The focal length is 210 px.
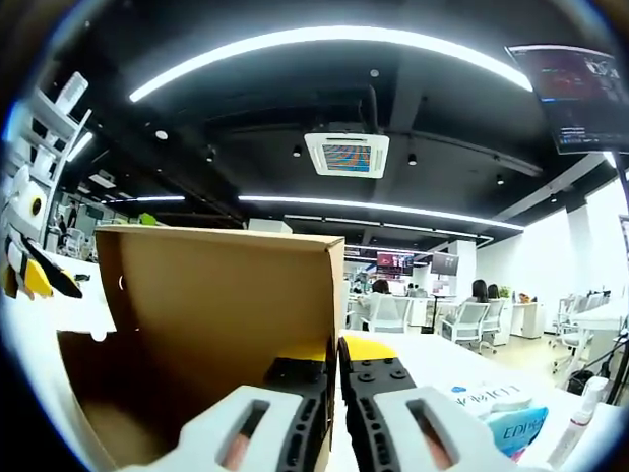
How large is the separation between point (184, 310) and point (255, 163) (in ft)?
11.588

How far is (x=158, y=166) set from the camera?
3.280m

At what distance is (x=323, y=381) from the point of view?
2.55 inches

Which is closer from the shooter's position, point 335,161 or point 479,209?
point 335,161

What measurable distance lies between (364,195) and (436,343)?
11.743 feet

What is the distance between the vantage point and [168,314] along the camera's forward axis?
0.158 m

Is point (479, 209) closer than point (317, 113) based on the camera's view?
No

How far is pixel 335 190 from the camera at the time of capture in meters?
3.986

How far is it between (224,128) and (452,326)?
4043 millimetres

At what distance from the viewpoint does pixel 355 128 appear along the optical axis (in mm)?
2268

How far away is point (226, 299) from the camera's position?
0.132 meters

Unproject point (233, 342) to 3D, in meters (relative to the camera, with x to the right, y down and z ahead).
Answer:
(-0.060, 0.077, 0.134)

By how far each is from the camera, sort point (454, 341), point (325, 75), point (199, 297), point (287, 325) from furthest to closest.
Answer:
point (454, 341)
point (325, 75)
point (199, 297)
point (287, 325)

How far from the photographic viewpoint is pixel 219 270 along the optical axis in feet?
0.423

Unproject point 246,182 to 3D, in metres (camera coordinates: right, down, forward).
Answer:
(-1.330, -1.034, 3.932)

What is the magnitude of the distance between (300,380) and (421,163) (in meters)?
3.401

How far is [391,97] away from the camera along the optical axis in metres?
1.890

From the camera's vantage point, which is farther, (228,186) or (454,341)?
(228,186)

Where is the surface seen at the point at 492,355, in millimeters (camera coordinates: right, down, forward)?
(2632, 1802, 1980)

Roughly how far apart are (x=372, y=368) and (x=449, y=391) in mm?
415

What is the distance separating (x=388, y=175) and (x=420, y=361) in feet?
10.614

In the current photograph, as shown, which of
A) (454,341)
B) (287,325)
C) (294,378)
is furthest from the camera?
(454,341)

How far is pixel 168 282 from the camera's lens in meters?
0.152
